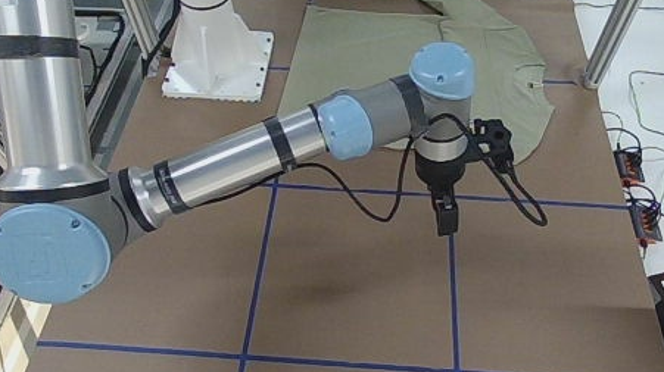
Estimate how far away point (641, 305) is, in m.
1.087
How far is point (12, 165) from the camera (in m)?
0.579
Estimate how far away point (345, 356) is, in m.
1.023
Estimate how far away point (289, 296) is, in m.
1.095
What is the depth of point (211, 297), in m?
1.090
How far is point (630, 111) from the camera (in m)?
1.544
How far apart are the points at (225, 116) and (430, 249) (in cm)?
62.2
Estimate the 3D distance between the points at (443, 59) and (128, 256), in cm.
81.7
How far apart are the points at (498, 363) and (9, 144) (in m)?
0.857
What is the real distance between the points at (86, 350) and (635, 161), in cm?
132.3
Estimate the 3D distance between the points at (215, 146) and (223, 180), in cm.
4.9
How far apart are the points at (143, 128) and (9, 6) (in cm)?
82.9
